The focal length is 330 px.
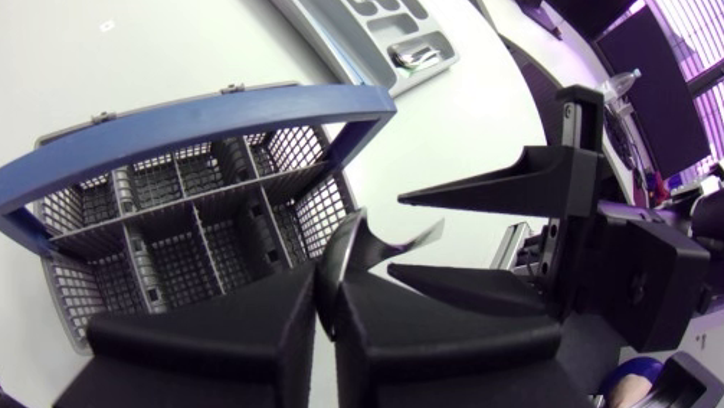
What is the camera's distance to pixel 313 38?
40.1cm

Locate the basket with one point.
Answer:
[166, 224]

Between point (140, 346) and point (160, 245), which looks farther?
point (160, 245)

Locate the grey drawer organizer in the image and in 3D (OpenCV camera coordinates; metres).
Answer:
(338, 7), at (-0.028, -0.292, 0.425)

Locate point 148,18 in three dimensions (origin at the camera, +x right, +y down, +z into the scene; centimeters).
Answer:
(-27.6, -24.5, 31.1)

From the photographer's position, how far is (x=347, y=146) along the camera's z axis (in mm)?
216

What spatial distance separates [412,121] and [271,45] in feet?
0.761

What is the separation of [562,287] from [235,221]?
265 mm

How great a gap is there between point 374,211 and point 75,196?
1.069 ft

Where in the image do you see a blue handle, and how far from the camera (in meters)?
(189, 121), 0.102 meters

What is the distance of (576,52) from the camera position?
4.222 ft

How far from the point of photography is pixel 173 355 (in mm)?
36

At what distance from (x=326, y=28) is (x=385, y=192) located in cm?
26.8

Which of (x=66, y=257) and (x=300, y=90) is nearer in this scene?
(x=300, y=90)

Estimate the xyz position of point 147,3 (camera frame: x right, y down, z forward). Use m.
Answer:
(-0.288, -0.275, 0.313)

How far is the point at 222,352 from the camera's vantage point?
3.7 centimetres

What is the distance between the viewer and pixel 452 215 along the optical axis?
0.459 m

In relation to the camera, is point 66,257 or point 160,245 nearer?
point 66,257

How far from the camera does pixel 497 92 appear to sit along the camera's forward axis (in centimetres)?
64.1

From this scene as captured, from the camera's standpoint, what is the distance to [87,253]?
0.188m
